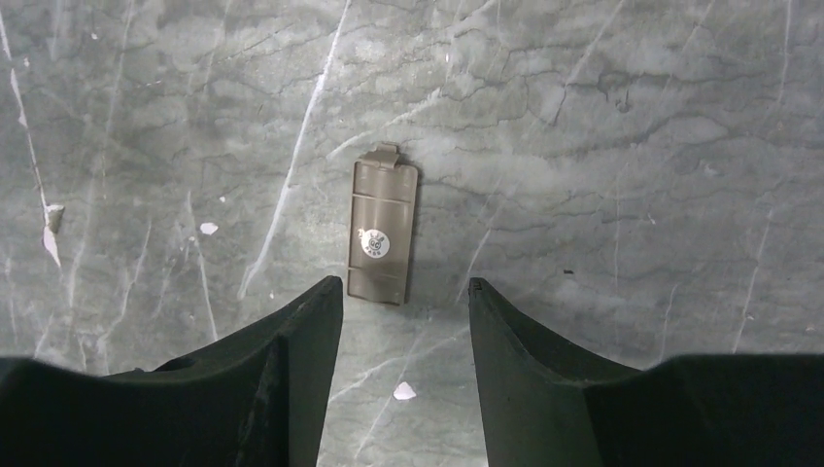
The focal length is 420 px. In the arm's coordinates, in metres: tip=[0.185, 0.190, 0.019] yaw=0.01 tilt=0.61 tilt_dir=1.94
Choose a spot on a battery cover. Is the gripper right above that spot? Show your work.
Battery cover: at (382, 231)
Going straight down, the gripper lands at: (411, 273)
Offset right in the picture ≈ -0.011 m
Offset up in the picture ≈ 0.015 m
Picture right, in the arm's axes = (cos(yaw), sin(yaw)) = (cos(0.01), sin(0.01)) = (1.000, 0.010)
Picture up, in the arm's axes = (-sin(yaw), cos(yaw)) = (-0.010, 1.000)
Move = offset right × picture right + offset up × picture up = -0.011 × (1.000, 0.010) + 0.015 × (-0.010, 1.000) = (-0.011, 0.015) m
Target = tip + move = (0.185, 0.190) + (-0.011, 0.015) = (0.174, 0.205) m
Length of the move = √((-0.011)² + 0.015²) = 0.019 m
Lined up (within 0.02 m)? 0.019 < 0.02, so yes
